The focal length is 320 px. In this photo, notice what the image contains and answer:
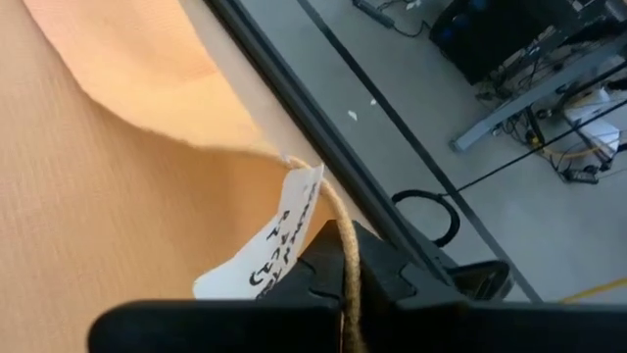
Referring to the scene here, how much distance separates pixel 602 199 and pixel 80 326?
322.4 cm

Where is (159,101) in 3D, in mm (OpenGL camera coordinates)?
(-107, 53, -217)

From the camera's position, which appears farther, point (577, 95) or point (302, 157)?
point (577, 95)

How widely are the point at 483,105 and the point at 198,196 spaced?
241.2 cm

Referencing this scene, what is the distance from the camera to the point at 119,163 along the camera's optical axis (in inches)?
8.13

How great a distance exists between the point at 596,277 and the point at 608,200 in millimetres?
813

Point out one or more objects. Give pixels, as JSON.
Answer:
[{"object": "small white tag", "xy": [279, 244]}]

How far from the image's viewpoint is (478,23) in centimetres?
202.5

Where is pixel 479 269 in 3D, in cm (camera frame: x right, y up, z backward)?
(15.4, -8.4, -29.7)

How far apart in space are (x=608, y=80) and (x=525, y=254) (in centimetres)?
143.4

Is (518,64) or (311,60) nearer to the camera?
(311,60)

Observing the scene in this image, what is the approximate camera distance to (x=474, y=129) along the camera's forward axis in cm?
189.3

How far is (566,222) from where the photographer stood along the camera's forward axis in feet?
6.878

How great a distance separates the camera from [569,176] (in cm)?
222.6

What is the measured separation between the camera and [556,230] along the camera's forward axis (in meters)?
2.010

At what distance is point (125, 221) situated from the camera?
196mm

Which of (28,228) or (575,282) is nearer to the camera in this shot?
(28,228)

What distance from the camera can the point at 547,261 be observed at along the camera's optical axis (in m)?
1.852
